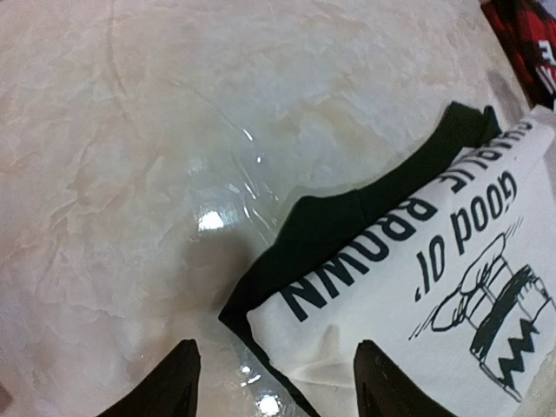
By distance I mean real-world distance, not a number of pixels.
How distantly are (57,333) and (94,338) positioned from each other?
25 mm

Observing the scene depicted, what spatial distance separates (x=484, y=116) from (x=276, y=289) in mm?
223

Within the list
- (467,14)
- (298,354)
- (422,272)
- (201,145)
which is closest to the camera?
(298,354)

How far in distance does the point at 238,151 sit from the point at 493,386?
234 millimetres

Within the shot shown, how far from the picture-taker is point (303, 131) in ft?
0.581

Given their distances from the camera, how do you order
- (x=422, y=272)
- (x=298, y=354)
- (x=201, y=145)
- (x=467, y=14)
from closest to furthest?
1. (x=298, y=354)
2. (x=422, y=272)
3. (x=201, y=145)
4. (x=467, y=14)

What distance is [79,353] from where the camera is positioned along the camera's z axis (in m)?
0.131

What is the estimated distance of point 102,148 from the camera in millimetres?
150

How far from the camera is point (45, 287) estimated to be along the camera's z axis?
5.21 inches

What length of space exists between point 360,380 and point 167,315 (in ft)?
0.352

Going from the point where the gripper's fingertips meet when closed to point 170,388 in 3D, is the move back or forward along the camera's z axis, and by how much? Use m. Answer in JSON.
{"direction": "back", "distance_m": 0.027}

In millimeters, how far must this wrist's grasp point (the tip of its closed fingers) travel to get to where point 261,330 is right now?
33

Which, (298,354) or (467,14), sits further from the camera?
(467,14)

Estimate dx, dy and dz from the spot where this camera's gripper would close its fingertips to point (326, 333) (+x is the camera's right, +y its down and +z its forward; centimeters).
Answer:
(2.2, 0.6, 3.1)

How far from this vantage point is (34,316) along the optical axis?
128mm

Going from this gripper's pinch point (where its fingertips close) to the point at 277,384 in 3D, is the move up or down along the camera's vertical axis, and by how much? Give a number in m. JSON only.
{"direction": "down", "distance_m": 0.054}

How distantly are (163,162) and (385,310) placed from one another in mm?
143

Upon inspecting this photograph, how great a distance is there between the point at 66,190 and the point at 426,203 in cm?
20.4

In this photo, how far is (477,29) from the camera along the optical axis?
9.58 inches

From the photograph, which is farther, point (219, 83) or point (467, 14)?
point (467, 14)

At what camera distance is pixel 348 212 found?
16.6 cm

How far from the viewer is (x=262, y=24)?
18.3cm

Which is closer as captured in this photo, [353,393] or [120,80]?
[353,393]

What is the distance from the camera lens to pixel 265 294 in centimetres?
14.2

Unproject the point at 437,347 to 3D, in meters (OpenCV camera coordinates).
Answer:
(0.096, 0.085, 0.144)

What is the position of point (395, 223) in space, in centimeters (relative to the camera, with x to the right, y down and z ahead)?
(6.2, 1.0, 14.6)

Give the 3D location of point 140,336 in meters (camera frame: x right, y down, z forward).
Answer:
(-0.075, 0.074, 0.141)
